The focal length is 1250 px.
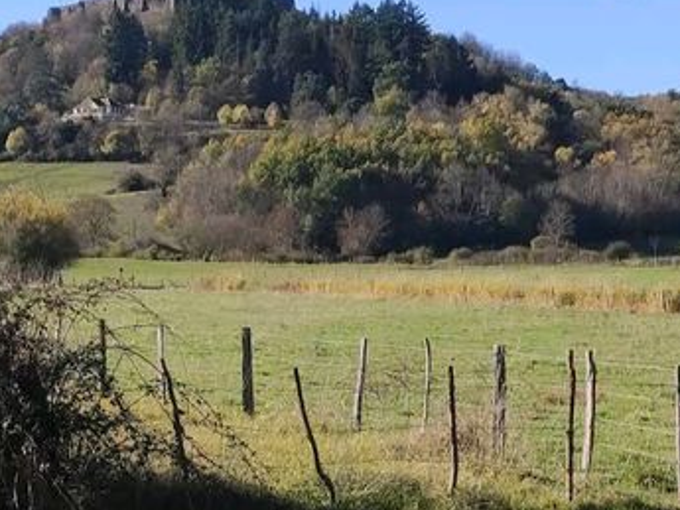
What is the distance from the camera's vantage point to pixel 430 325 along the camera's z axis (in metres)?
39.8

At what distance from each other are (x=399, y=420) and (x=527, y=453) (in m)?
3.60

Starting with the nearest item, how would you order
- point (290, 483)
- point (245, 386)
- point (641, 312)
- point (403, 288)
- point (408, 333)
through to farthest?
point (290, 483) < point (245, 386) < point (408, 333) < point (641, 312) < point (403, 288)

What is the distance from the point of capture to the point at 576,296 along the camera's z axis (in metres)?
45.9

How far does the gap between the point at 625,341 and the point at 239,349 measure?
1068cm

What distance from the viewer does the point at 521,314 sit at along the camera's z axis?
4330 cm

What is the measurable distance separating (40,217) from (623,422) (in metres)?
50.3

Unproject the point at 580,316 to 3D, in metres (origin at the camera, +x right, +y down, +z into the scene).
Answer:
(8.01, 2.07, 42.69)

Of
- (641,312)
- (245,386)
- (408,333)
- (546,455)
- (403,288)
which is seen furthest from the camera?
(403,288)

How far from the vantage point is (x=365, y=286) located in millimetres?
54188

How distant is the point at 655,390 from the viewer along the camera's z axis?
24.6m

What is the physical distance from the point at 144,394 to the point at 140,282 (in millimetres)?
50375

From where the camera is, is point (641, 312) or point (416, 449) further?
point (641, 312)

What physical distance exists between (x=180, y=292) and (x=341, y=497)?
47472 mm

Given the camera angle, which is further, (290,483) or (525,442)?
(525,442)

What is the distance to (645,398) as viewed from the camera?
23205mm

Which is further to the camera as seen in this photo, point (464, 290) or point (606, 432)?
point (464, 290)

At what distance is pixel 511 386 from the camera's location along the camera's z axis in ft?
83.8

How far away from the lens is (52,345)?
12.1m

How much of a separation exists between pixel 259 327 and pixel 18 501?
93.2 ft

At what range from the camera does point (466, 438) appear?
15.8m

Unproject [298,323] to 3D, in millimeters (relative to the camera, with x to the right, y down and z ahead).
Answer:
(-1345, 2243, 40716)

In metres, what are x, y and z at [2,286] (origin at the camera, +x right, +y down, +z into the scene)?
(-3.41, 0.31, 12.48)
